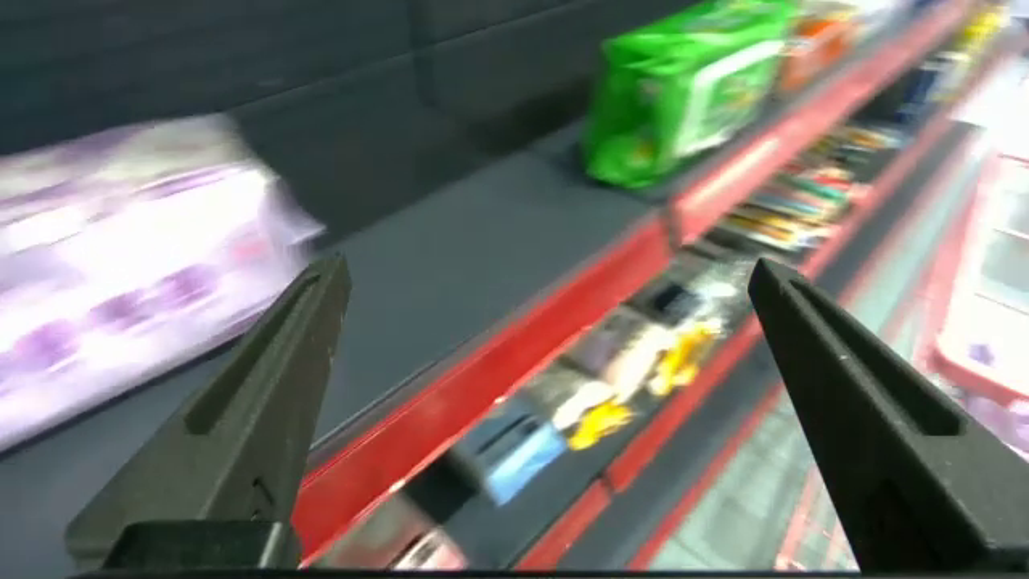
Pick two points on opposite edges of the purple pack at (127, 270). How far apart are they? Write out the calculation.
Real span ≈ 13.3 cm
Edge pixels: (65, 144), (175, 366)
Span in the image = sqrt((175 - 65)^2 + (366 - 144)^2) = 248 px
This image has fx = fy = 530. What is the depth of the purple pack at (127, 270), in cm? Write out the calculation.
Depth = focal length * real span / span in the image = 530 * 13.3 / 248 = 28.4 cm
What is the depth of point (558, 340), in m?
0.356
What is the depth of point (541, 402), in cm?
74.6
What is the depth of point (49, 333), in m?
0.265
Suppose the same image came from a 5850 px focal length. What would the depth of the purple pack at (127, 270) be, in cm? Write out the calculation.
Depth = focal length * real span / span in the image = 5850 * 13.3 / 248 = 313.7 cm
